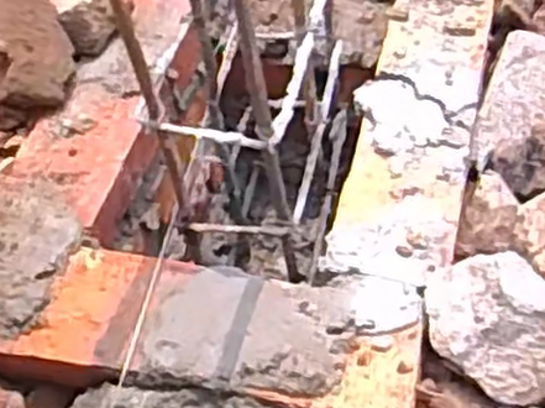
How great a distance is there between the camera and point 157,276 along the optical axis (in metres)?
0.555

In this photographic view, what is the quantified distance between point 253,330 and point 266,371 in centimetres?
2.7

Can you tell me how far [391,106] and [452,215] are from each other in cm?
9.9

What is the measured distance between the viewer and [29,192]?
0.609 m

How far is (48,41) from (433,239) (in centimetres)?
32.1

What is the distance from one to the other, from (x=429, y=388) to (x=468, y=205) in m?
0.142

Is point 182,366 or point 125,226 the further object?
point 125,226

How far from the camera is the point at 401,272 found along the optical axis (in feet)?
1.752

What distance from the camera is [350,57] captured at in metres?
0.729

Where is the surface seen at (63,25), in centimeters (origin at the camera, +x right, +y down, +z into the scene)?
(-15.9, -13.7, 67.0)

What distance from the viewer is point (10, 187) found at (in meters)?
0.613

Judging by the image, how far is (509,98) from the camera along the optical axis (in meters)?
0.642

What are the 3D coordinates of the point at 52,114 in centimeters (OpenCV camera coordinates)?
(-16.2, -6.7, 65.1)

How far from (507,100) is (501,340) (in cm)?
22.4

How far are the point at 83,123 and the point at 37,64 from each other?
5.3cm

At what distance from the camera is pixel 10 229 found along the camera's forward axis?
0.585 metres

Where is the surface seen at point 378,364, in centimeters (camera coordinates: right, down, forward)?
(6.1, 9.1, 50.3)

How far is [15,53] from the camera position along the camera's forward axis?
63.3 centimetres

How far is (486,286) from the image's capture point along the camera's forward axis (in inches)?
19.30
